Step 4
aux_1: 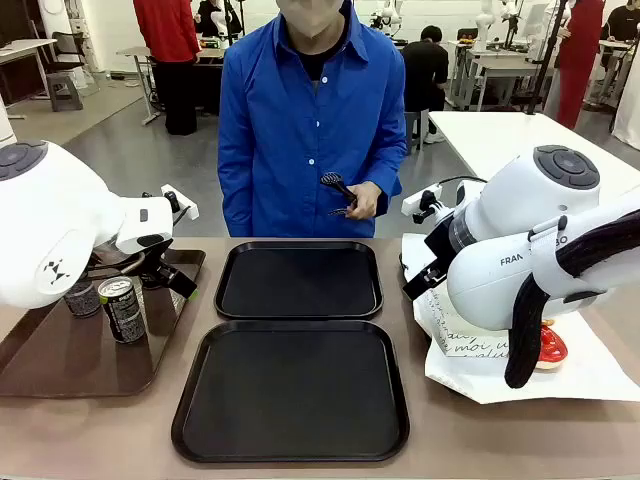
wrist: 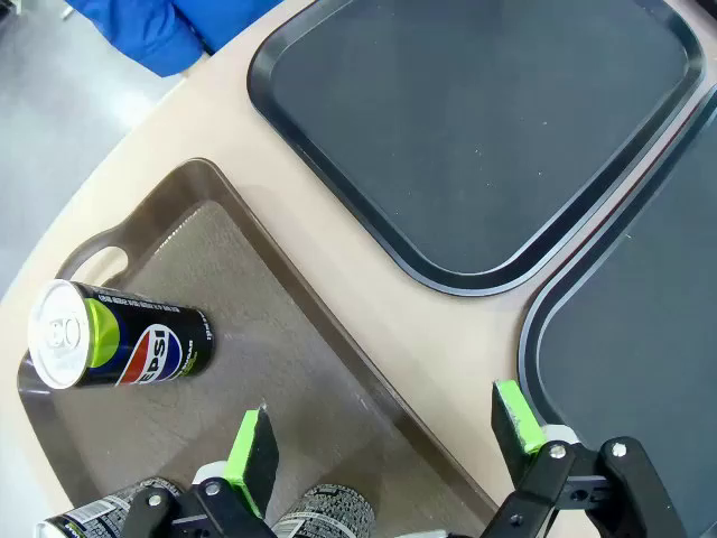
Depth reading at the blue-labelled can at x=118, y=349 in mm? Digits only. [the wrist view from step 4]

160

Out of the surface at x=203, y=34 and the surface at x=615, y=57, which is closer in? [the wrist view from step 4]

surface at x=615, y=57

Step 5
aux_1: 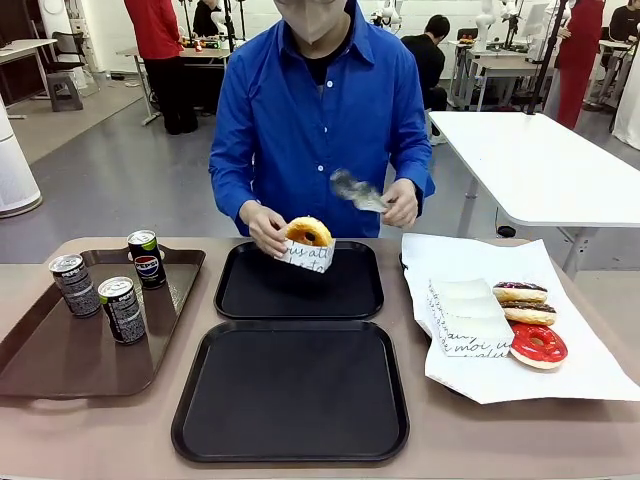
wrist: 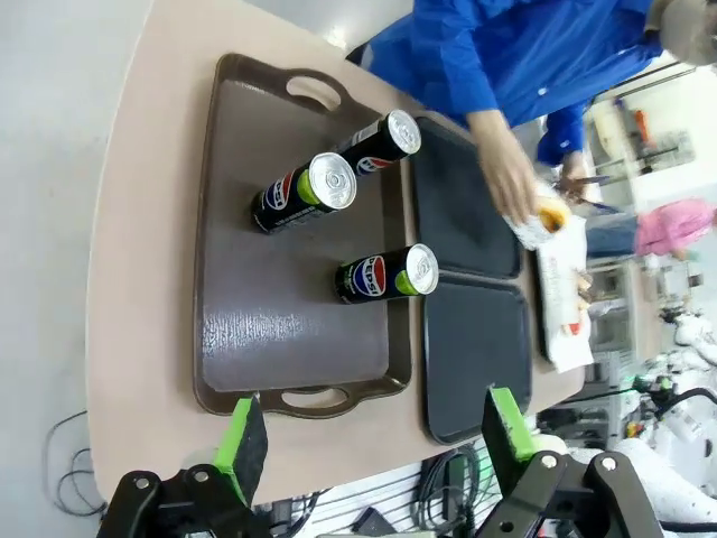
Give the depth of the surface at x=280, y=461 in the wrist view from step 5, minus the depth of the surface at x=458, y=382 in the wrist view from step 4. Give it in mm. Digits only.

172

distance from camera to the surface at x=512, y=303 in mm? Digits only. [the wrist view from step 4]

236

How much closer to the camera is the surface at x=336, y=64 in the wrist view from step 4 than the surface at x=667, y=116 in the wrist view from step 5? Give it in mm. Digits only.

2162

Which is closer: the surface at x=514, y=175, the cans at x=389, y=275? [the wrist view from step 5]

cans at x=389, y=275

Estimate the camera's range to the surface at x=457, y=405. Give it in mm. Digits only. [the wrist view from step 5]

622

